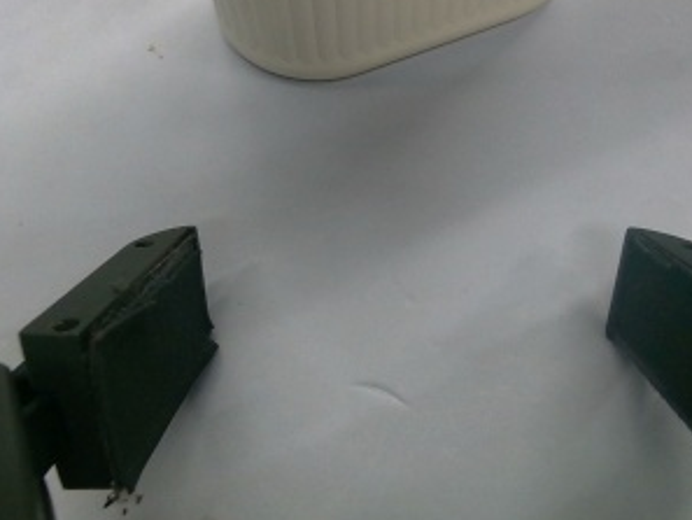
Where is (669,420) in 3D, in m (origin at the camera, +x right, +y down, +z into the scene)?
(0.062, 0.031, 0.092)

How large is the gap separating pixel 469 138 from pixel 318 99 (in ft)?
0.128

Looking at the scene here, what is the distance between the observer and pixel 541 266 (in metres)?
0.106

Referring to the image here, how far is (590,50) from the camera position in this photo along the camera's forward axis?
0.432 ft

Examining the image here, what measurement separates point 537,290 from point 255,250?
61 mm

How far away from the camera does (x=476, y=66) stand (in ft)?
0.428

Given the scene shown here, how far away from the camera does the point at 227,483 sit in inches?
3.62

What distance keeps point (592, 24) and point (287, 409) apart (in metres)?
0.129

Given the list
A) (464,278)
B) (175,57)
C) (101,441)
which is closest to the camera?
(101,441)

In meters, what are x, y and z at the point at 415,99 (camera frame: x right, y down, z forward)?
(0.018, -0.040, 0.127)

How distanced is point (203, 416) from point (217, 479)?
0.012 meters

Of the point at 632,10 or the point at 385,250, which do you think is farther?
the point at 632,10

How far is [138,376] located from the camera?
0.074 m

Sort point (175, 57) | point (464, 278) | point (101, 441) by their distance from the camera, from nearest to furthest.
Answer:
point (101, 441), point (464, 278), point (175, 57)

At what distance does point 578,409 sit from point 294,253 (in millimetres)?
65

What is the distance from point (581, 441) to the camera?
9.2cm

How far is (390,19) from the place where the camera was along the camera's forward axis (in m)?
0.119

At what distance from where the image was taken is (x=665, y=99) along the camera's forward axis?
0.124 m

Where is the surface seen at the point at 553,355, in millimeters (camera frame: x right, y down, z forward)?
(42, 19, 99)

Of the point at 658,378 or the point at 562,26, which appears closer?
the point at 658,378

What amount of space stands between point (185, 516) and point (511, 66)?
0.126 m

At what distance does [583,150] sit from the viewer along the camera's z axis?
0.118 metres

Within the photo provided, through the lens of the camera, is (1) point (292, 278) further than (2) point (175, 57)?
No
